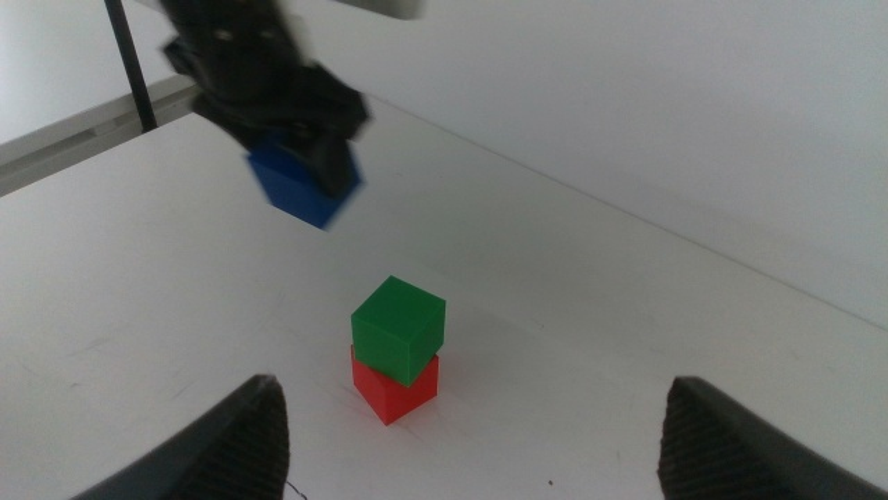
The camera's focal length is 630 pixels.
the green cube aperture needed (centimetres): 6.6
